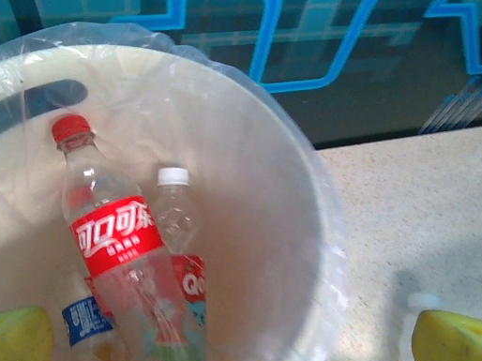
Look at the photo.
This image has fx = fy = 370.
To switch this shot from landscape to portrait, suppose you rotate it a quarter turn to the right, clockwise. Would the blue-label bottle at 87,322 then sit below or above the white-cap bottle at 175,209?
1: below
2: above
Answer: 2
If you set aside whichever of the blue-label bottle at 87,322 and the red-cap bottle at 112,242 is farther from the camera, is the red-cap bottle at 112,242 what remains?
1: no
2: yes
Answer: 2
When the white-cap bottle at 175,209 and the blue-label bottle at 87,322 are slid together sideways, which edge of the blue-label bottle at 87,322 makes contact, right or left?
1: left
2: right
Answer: 2
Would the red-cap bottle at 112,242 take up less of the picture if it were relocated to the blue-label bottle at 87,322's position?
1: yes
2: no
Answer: 1
